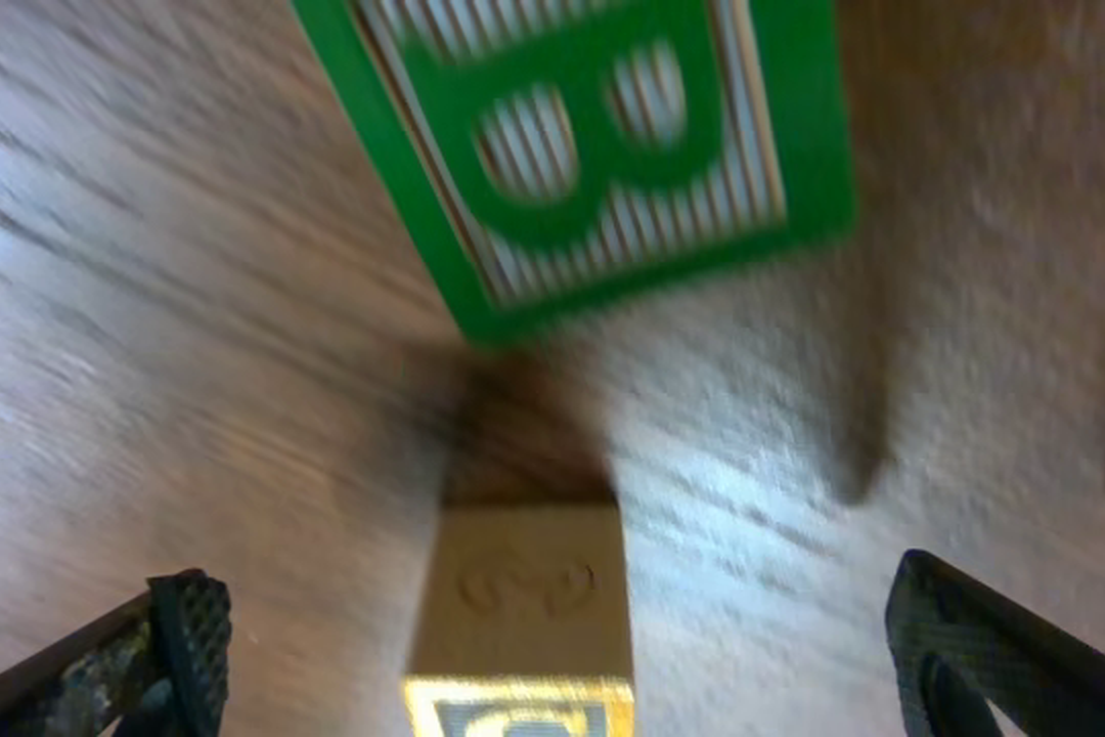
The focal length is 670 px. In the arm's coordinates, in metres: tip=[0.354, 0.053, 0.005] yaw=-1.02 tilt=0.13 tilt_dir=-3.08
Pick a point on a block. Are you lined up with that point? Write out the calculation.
Block: pixel (520, 664)
Spot straight below the gripper: (531, 605)
Gap right in the image ≈ 0.000 m
Gap up in the image ≈ 0.006 m (measured in the arm's xy plane; from this camera angle, the point appears below the landing spot)
Image right, in the arm's axes = (cos(yaw), sin(yaw)) = (cos(-1.02), sin(-1.02)) = (0.523, -0.852)
Image up, in the arm's axes = (-sin(yaw), cos(yaw)) = (0.852, 0.523)
Move = gap right × image right + gap up × image up = 0.000 × (0.523, -0.852) + 0.006 × (0.852, 0.523) = (0.005, 0.003) m
Target = tip + move = (0.354, 0.053) + (0.005, 0.003) = (0.359, 0.056) m
Length of the move = √(0.005² + 0.003²) = 0.006 m
Lined up (within 0.02 m)? 0.006 < 0.02, so yes
